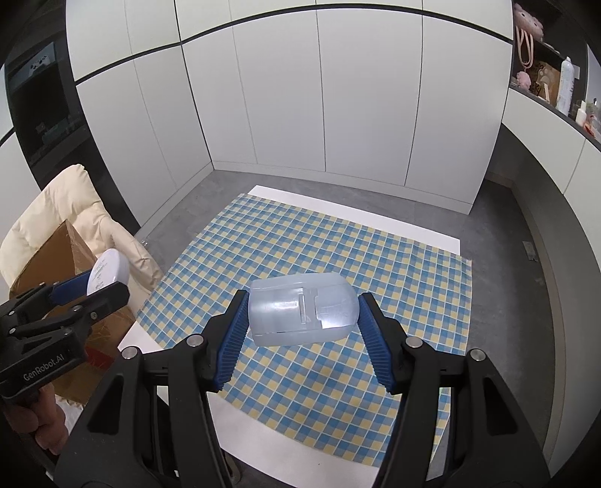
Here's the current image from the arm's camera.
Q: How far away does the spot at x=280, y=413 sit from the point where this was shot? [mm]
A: approximately 253 mm
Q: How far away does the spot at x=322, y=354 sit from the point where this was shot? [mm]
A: approximately 312 mm
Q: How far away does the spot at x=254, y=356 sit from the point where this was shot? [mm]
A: approximately 315 mm
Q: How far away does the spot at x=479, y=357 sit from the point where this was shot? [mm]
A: approximately 55 mm
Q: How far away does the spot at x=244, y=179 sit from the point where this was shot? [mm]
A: approximately 1505 mm
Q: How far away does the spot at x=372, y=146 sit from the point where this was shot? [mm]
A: approximately 1102 mm
